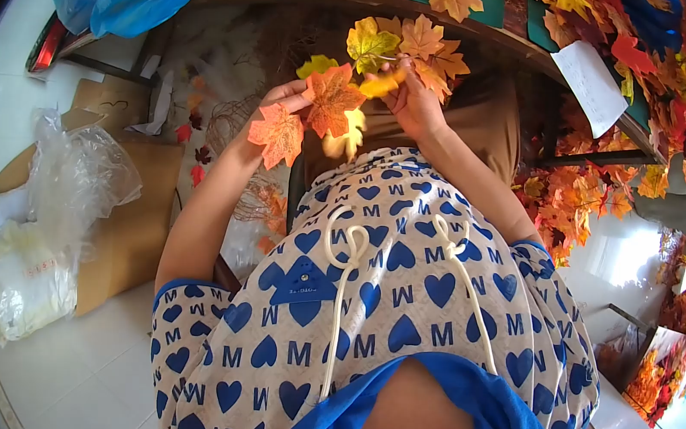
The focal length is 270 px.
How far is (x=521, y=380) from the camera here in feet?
0.43

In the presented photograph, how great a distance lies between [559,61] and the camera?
0.776 ft

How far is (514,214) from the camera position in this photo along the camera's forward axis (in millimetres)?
313

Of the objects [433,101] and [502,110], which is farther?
[502,110]

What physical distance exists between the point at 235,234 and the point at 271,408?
984 millimetres

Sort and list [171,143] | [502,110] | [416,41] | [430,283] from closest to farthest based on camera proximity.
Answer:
[430,283] → [416,41] → [502,110] → [171,143]

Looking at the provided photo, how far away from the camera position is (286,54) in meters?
0.83

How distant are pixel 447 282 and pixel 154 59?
1809mm

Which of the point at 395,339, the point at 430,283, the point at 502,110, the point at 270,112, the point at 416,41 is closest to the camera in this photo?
the point at 395,339

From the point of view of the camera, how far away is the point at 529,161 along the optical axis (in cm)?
84.9

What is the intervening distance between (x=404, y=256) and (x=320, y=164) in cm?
26.9

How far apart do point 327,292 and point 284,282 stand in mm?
41

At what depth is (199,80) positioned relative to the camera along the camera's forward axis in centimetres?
102.8

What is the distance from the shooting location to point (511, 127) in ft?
1.52

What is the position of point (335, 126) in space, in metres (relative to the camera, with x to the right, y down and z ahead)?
(-0.009, -0.103, 0.302)

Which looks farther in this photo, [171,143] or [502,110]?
[171,143]

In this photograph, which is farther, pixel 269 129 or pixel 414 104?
pixel 414 104

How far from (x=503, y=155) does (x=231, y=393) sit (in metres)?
0.56

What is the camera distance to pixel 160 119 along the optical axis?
1113 millimetres

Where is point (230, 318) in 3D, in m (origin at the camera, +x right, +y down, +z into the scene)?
(-0.094, 0.085, 0.195)

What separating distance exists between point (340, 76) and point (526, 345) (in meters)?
0.33

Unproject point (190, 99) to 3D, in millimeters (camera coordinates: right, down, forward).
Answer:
(-758, -578, 1075)

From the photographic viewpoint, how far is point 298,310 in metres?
0.20
